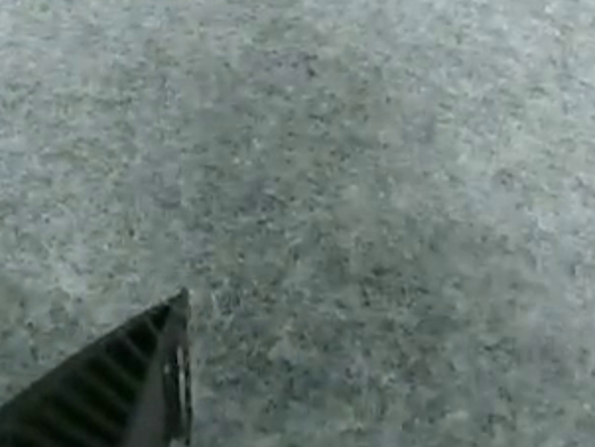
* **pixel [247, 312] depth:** 213 mm
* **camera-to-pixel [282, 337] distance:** 210 mm
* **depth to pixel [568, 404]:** 218 mm
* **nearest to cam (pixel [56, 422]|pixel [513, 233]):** pixel [56, 422]
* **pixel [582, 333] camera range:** 232 mm
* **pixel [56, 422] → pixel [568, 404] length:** 150 mm
